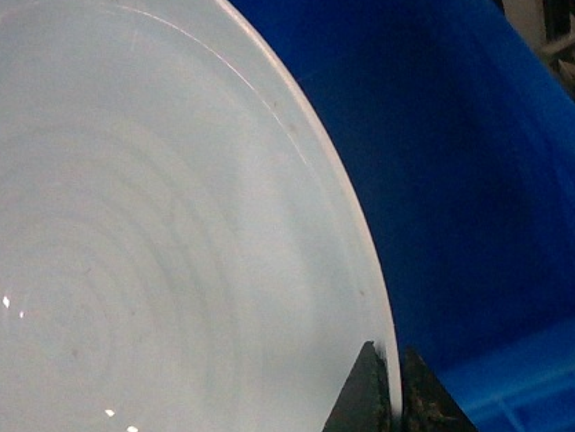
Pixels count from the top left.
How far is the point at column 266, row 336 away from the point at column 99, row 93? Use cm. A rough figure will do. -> 7
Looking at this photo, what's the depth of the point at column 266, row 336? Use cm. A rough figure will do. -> 11
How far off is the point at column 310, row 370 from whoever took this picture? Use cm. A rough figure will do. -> 11
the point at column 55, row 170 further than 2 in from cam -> yes
